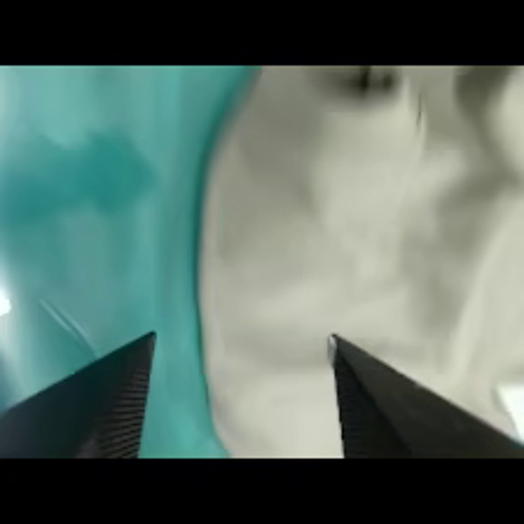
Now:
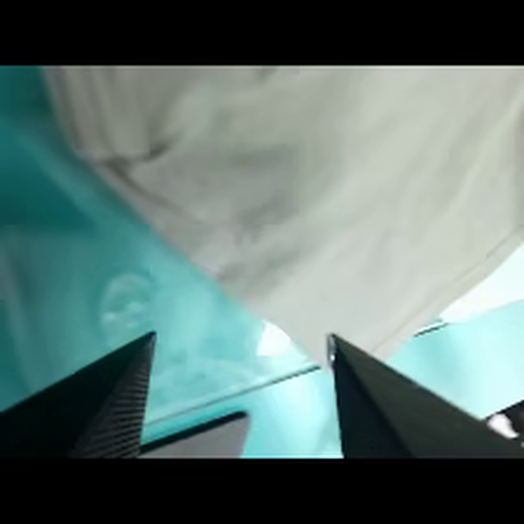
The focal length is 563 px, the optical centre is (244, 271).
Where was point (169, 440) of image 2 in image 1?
out of view
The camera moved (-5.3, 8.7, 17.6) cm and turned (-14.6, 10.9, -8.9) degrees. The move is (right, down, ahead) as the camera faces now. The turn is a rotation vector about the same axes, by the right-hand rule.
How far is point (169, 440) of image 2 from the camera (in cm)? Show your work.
In image 1: out of view, so can't triangulate
Depth ≈ 29.4 cm
